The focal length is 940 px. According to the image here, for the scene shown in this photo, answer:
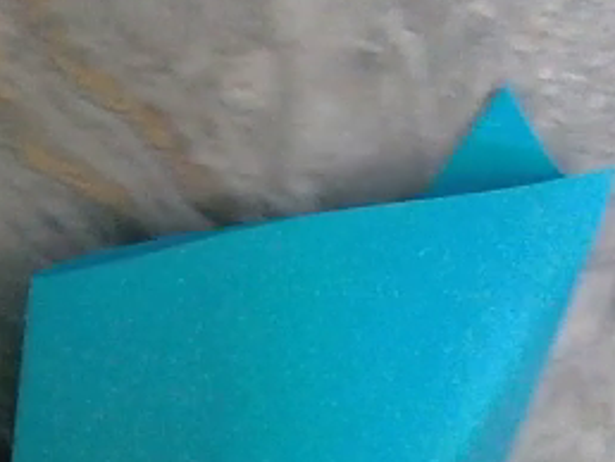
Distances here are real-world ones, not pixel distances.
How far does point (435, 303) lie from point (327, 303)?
0.02 meters

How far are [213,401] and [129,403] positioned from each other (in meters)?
0.01

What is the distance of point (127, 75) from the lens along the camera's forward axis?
72 millimetres

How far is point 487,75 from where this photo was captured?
0.11m

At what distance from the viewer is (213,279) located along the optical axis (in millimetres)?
83

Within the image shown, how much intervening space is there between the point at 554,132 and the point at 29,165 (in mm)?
84

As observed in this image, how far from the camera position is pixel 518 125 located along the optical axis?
0.12m

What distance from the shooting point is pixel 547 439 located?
170mm

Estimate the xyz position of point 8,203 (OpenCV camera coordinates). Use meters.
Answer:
(-0.022, -0.002, 0.067)

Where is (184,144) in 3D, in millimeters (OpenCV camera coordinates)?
(-11, -7, 79)

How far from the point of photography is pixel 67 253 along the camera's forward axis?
0.07 metres

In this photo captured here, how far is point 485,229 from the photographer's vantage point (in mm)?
117

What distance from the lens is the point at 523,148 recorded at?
12.5 cm

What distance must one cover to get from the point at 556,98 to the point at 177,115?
2.69 inches

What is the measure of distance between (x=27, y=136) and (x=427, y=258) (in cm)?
5.5

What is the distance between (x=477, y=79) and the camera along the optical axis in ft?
0.37

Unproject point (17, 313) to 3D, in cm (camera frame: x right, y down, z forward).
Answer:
(-2.3, 0.6, 7.1)
